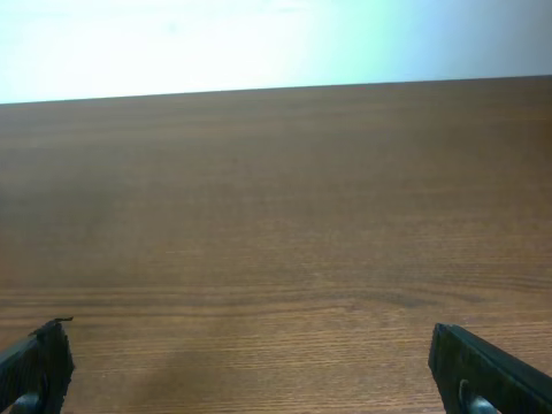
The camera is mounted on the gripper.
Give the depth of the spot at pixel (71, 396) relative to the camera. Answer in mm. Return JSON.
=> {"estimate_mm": 227}
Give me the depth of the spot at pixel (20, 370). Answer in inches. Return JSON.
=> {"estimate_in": 2.8}
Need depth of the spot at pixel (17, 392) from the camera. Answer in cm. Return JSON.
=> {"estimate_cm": 7.1}
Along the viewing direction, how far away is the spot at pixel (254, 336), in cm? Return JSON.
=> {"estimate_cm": 26.2}
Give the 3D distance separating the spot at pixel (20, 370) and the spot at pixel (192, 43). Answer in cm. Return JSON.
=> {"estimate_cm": 55.4}
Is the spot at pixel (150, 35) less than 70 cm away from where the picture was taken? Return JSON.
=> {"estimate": true}
